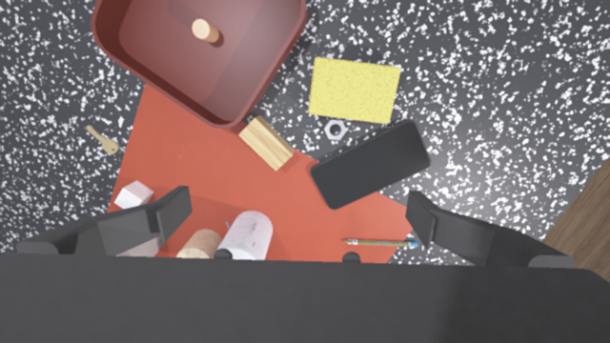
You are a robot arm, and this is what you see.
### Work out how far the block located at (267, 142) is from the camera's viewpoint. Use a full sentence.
Along the camera's viewing axis, the block located at (267, 142) is 34.3 cm out.

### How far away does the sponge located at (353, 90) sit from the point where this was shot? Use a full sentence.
The scene depth at the sponge located at (353, 90) is 31.5 cm.

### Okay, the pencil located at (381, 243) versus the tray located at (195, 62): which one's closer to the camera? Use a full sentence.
Comparing the pencil located at (381, 243) with the tray located at (195, 62), the nearer to the camera is the tray.

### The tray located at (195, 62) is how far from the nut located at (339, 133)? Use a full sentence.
The distance of the nut located at (339, 133) from the tray located at (195, 62) is about 20.9 cm.

